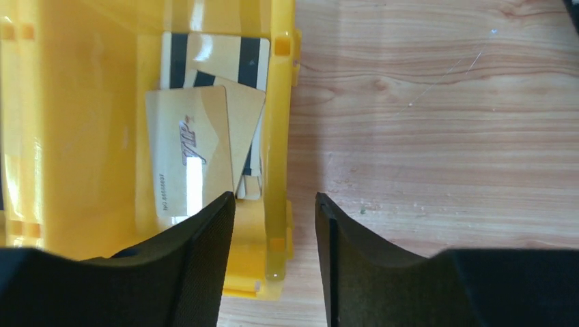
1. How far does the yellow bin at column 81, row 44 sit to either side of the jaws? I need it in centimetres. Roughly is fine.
Left by 10cm
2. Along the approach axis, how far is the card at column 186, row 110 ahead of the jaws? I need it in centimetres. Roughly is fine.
7cm
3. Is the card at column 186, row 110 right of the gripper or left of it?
Left
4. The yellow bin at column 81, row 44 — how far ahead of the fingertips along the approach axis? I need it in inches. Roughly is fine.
2in
